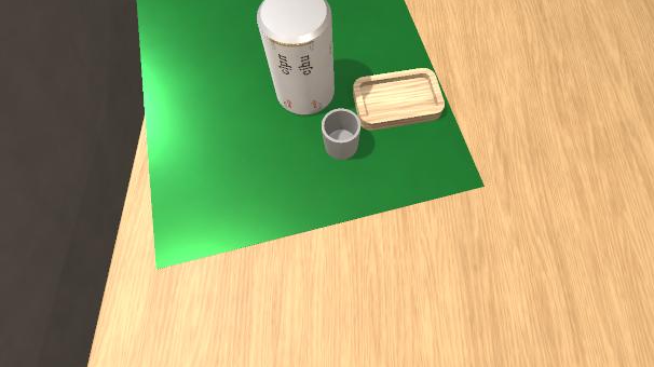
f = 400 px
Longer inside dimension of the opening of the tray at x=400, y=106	80 mm
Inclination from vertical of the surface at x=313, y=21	90°
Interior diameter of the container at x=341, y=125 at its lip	34 mm
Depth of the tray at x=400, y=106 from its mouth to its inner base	8 mm
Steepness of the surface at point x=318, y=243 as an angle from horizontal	0°
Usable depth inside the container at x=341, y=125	36 mm
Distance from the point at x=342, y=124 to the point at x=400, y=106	71 mm
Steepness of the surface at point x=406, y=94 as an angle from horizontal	0°
